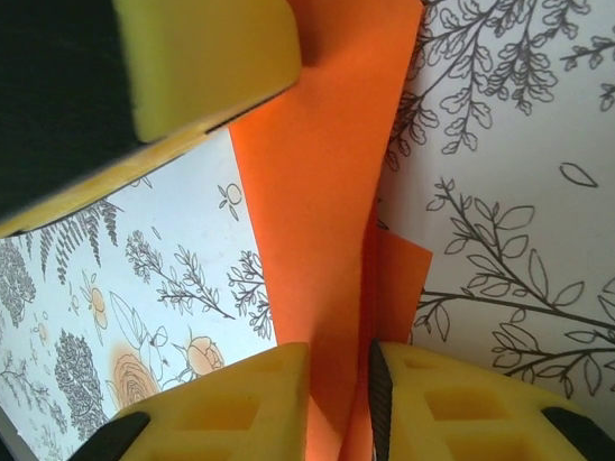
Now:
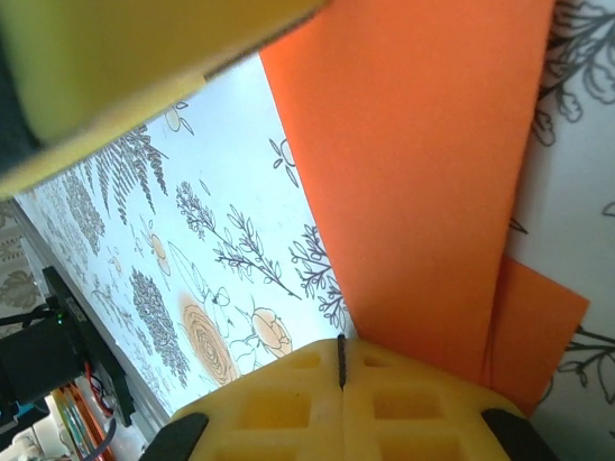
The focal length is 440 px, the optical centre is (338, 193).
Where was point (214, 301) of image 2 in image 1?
[152, 343]
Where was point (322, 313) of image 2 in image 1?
[252, 327]
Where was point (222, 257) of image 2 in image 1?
[165, 296]
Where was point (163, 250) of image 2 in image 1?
[102, 302]
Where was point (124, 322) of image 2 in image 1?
[35, 401]
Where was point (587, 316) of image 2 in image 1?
[426, 280]
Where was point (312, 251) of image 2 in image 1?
[246, 273]
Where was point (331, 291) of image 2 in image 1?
[260, 304]
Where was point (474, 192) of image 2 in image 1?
[356, 205]
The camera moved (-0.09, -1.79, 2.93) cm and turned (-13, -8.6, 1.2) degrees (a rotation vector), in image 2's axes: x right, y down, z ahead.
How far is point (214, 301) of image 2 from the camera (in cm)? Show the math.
Match in image 1: (152, 343)
Lens distortion: small
With the camera's turn undone = (152, 343) rotated by (13, 8.6, -1.2) degrees = (235, 236)
Disparity in y = 236 - 301 = -65 px
Pixels from centre = 236 - 193 = 43 px
Depth = (focal length × move down - pixels from centre × move ahead) / disparity = (440 × (-1.79) - 43 × 2.93) / (-65) = (-787.6 - 125.99) / (-65) = -913.59 / (-65) = 14.1 cm
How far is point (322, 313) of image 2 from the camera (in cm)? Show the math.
Match in image 1: (252, 327)
Lens distortion: small
With the camera's turn undone = (252, 327) rotated by (13, 8.6, -1.2) degrees = (323, 223)
Disparity in y = 223 - 313 = -90 px
Pixels from centre = 223 - 193 = 30 px
Depth = (focal length × move down - pixels from centre × move ahead) / disparity = (440 × (-1.79) - 30 × 2.93) / (-90) = (-787.6 - 87.9) / (-90) = -875.5 / (-90) = 9.7 cm
